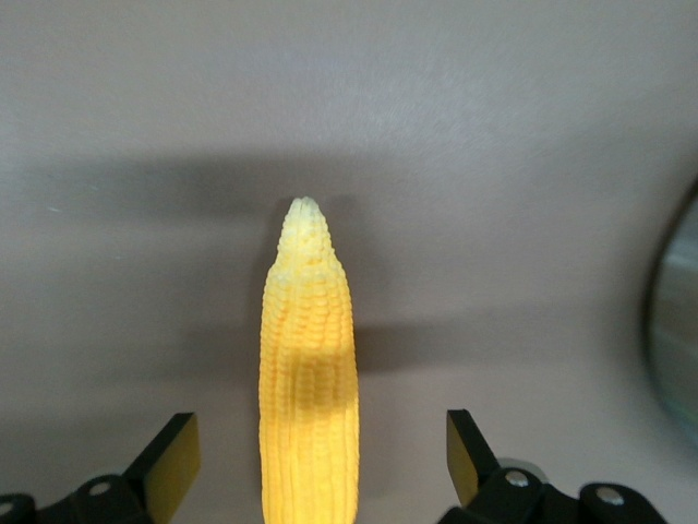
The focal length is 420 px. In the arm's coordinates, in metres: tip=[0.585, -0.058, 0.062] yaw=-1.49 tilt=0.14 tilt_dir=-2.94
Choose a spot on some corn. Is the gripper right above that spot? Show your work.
Corn: at (309, 382)
Going straight down, the gripper lands at: (325, 393)
Offset right in the image ≈ -0.008 m
Offset up in the image ≈ 0.006 m
Image right, in the arm's axes = (cos(yaw), sin(yaw)) = (cos(-1.49), sin(-1.49)) = (0.081, -0.997)
Image up, in the arm's axes = (-sin(yaw), cos(yaw)) = (0.997, 0.081)
Move = offset right × image right + offset up × image up = -0.008 × (0.081, -0.997) + 0.006 × (0.997, 0.081) = (0.005, 0.008) m
New position = tip + move = (0.585, -0.058) + (0.005, 0.008) = (0.590, -0.050) m
Distance to move = √(0.005² + 0.008²) = 0.009 m
Lined up (within 0.02 m)? 0.009 < 0.02, so yes
